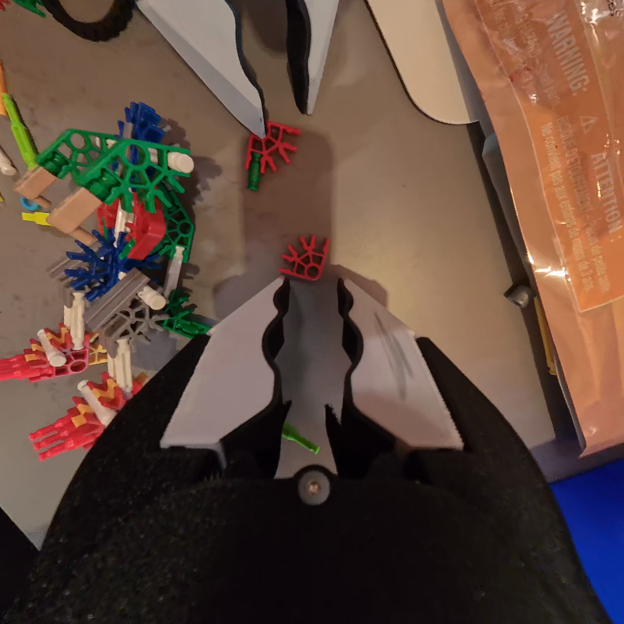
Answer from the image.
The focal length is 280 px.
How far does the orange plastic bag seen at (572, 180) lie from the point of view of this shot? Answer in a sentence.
Looking through the camera, the orange plastic bag seen at (572, 180) is about 119 millimetres away.
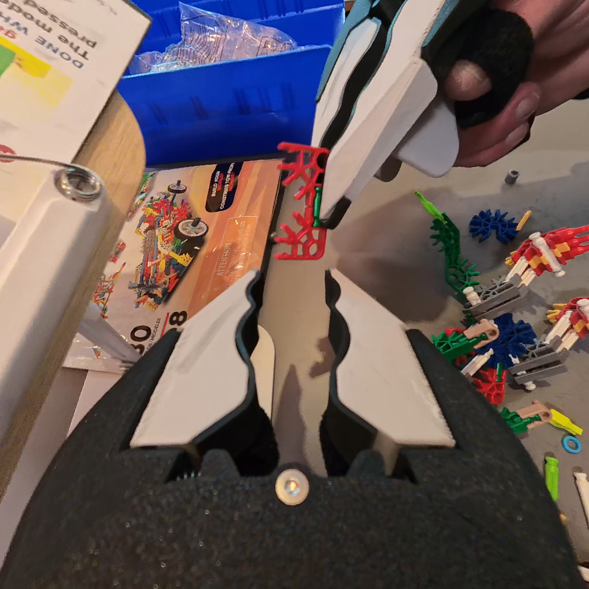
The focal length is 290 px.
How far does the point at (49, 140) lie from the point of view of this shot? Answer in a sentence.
Looking through the camera, the point at (49, 140) is about 109 millimetres away.
